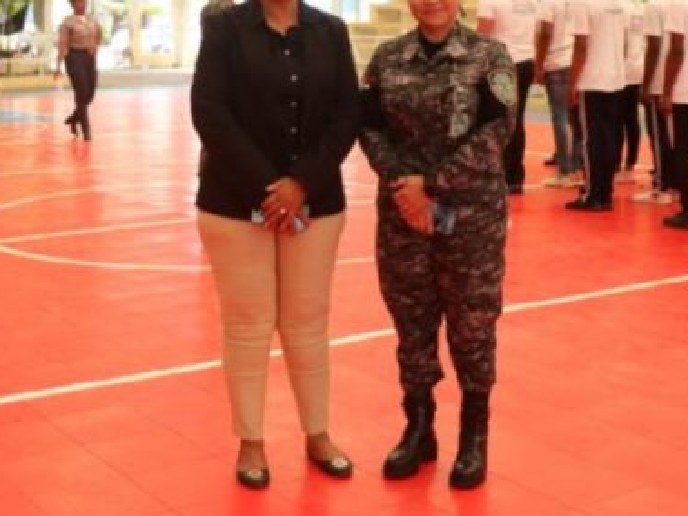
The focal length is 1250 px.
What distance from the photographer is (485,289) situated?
12.3 ft

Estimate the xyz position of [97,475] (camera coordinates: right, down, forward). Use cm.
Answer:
(-77, 68, 392)

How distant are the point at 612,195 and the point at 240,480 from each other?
630cm

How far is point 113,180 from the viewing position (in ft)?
35.3

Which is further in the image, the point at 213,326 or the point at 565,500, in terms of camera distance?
the point at 213,326

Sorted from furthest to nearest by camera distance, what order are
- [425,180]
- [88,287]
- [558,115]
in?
[558,115], [88,287], [425,180]

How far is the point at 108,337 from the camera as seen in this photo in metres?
5.56

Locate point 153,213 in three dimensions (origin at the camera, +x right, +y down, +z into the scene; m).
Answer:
(-1.38, -0.32, 9.02)

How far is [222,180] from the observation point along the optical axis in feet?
11.8

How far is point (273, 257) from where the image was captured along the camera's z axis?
3692mm

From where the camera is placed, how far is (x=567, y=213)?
29.0 feet

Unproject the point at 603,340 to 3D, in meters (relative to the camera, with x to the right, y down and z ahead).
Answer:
(1.13, 0.36, 5.51)

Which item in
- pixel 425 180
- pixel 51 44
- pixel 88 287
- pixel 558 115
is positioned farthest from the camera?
pixel 51 44

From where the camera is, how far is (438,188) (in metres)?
3.68

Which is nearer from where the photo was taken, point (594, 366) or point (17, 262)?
point (594, 366)

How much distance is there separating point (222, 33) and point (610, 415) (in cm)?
200

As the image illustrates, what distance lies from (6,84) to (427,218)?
22689 mm

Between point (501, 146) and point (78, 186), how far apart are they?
723cm

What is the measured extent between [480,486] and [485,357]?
1.28ft

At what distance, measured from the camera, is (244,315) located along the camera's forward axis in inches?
146

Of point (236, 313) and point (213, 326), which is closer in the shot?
point (236, 313)

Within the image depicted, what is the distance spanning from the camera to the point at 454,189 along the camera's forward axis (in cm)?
368

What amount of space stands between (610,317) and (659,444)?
5.64ft
